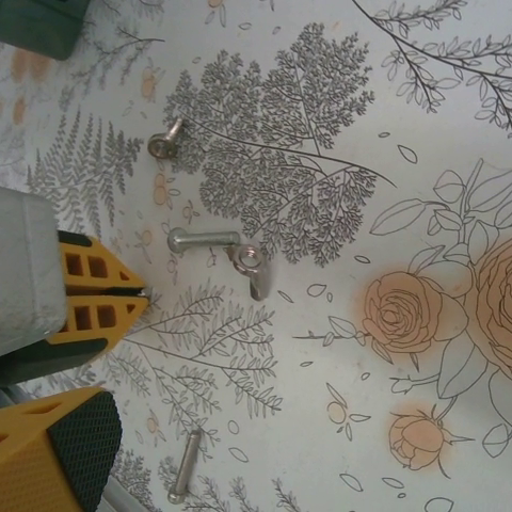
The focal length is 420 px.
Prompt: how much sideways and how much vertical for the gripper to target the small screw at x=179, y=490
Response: Left: 6.6 cm; down: 11.2 cm.

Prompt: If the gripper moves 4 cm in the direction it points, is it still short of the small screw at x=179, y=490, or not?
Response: Yes.

